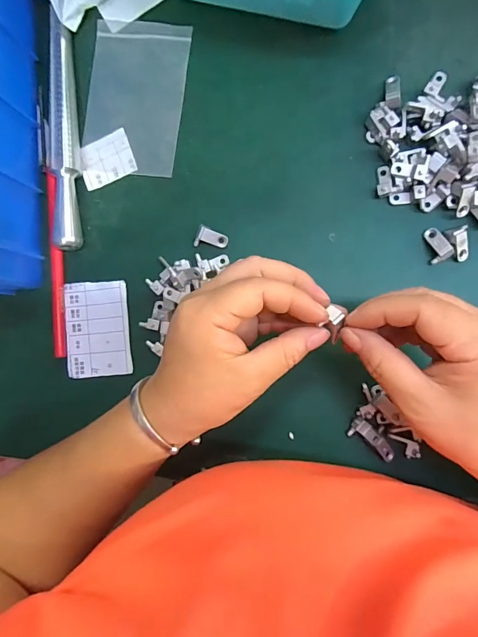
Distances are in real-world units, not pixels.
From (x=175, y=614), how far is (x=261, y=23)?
38.3 centimetres

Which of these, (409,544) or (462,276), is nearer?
(409,544)

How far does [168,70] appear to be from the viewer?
1.040ft

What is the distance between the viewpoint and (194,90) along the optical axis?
12.44 inches

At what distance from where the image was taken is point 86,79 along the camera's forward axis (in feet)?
1.071

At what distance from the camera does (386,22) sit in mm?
301

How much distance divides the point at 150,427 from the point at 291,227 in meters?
0.180

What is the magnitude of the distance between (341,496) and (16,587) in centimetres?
19.1

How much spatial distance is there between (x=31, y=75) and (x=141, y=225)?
0.152 meters

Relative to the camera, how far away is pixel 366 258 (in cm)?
29.8

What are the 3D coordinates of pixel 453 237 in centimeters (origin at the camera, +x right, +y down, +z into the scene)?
(15.3, -5.8, 28.1)

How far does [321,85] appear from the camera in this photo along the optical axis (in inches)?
12.05

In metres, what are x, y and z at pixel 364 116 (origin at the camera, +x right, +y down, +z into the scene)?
(0.096, -0.154, 0.300)

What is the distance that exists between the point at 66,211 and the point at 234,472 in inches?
9.26

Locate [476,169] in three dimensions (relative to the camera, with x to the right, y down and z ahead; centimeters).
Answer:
(16.1, -10.2, 26.7)

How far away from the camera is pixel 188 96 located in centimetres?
31.6

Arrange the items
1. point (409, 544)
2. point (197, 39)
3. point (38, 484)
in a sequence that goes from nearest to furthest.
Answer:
point (409, 544)
point (38, 484)
point (197, 39)

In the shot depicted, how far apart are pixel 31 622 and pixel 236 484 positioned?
10.1 cm

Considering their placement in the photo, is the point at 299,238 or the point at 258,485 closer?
the point at 258,485

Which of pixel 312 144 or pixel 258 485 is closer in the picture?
pixel 258 485

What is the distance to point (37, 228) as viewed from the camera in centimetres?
32.3

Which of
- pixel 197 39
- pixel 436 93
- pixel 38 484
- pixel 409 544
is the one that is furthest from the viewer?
pixel 197 39

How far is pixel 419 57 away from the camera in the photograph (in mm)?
297
